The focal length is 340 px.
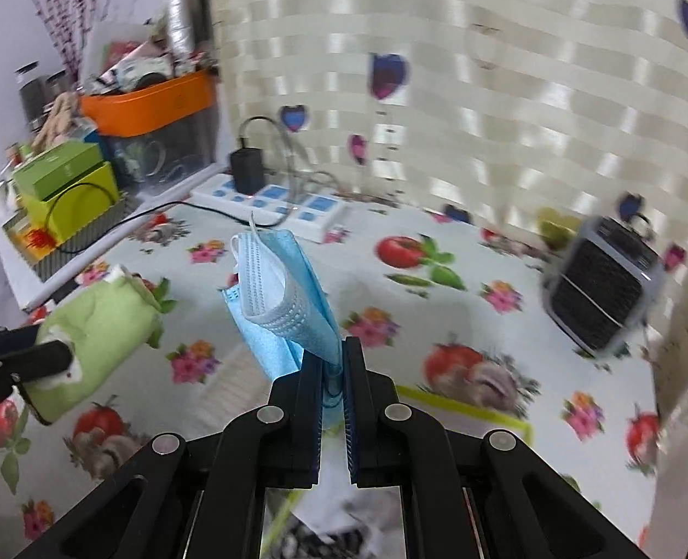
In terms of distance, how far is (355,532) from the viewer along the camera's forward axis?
0.166 meters

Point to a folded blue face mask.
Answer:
(284, 290)

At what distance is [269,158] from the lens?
54.1 cm

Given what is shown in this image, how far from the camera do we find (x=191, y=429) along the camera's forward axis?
0.250m

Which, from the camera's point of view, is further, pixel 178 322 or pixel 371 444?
pixel 178 322

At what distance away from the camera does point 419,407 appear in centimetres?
25.0

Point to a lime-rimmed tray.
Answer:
[462, 407]

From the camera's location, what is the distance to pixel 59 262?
1.309ft

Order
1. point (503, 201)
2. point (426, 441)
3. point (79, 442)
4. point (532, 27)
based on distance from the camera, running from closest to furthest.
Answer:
point (426, 441) < point (79, 442) < point (532, 27) < point (503, 201)

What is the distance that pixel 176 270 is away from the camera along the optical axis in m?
0.400

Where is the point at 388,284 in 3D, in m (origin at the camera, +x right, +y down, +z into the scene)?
(0.052, 0.006, 0.387)

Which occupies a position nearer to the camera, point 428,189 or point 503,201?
point 503,201

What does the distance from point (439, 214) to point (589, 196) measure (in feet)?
0.753

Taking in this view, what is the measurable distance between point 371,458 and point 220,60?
611 mm

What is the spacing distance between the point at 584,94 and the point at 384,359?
37.4cm

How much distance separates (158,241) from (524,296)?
0.510m

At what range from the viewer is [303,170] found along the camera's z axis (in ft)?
1.781

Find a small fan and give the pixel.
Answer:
[604, 284]

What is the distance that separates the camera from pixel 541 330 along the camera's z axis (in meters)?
0.333

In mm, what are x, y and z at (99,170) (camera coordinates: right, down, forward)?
(-426, -187, 452)
